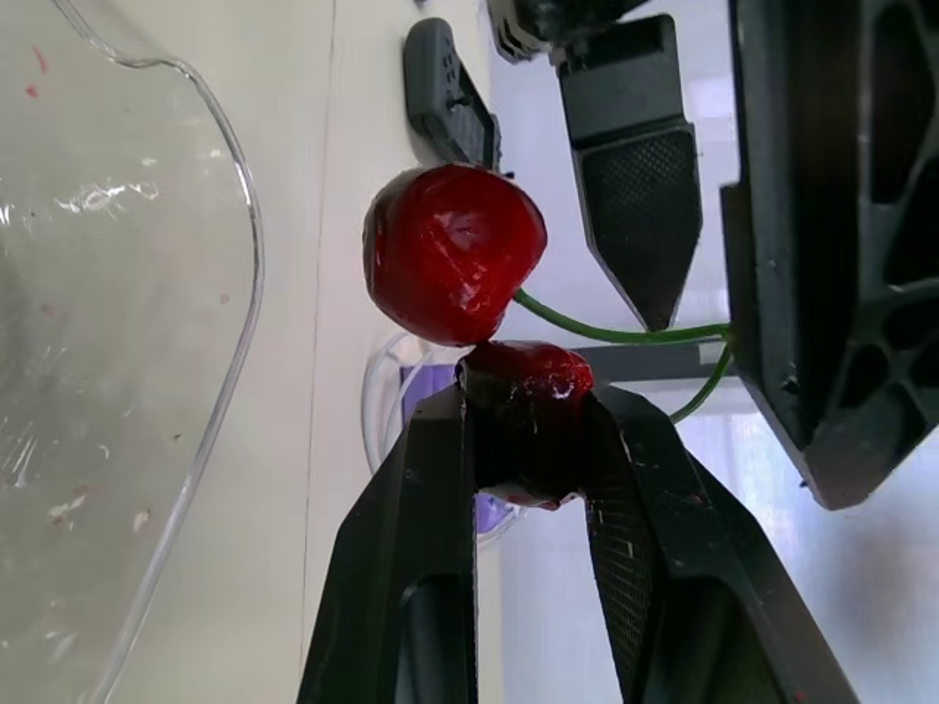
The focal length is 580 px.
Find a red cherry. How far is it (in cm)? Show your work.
Location: (455, 238)
Opposite edges: (399, 323), (491, 174)
Apparent size = sqrt((491 - 399)**2 + (323 - 174)**2) = 175 px
True size ~ 2.7 cm
Distance from the camera = focal length * true size / apparent size = 580 * 2.7 / 175 = 8.9 cm
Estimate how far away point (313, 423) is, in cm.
29.9
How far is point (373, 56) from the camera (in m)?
0.407
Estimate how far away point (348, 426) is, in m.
0.334
